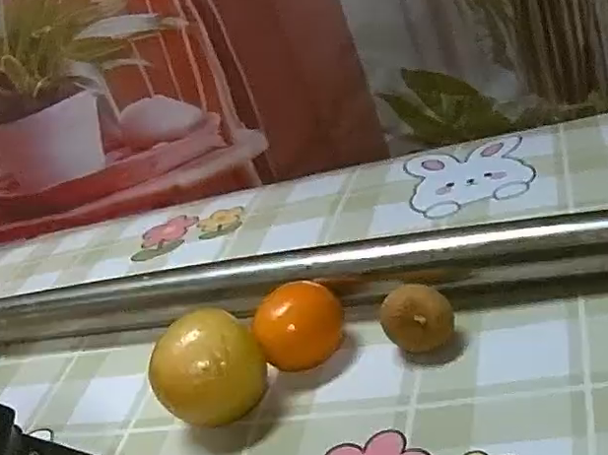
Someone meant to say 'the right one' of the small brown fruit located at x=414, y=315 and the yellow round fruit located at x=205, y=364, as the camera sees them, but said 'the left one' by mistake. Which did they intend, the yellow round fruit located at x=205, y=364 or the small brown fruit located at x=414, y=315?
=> the small brown fruit
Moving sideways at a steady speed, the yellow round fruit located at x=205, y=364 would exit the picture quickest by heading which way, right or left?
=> left
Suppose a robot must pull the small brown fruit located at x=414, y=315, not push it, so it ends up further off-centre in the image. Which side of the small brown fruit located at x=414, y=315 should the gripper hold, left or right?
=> right
